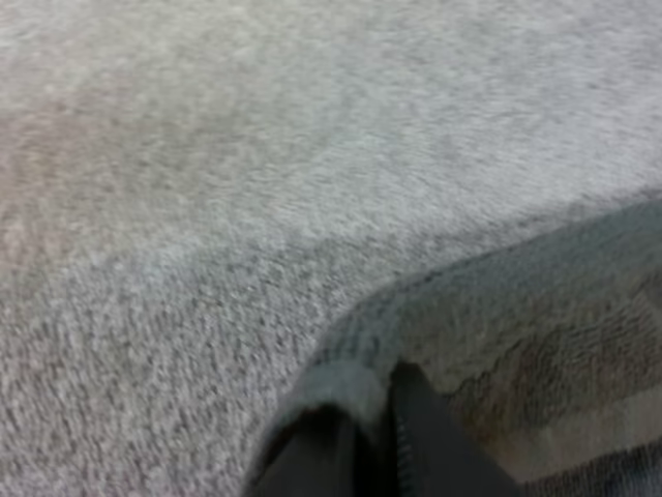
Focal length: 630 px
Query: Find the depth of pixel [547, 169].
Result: 19.4 cm
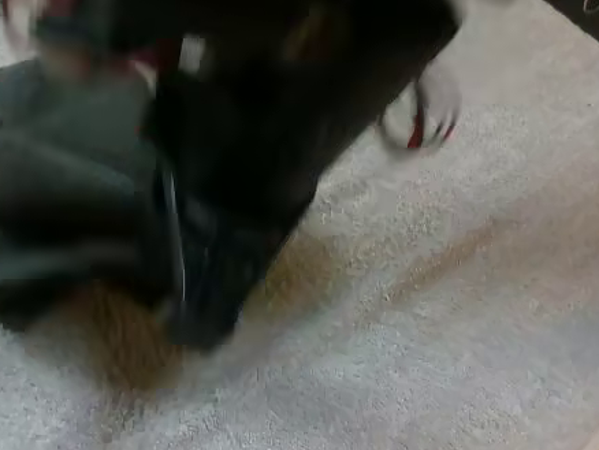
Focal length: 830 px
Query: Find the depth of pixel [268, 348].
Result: 38.5 cm
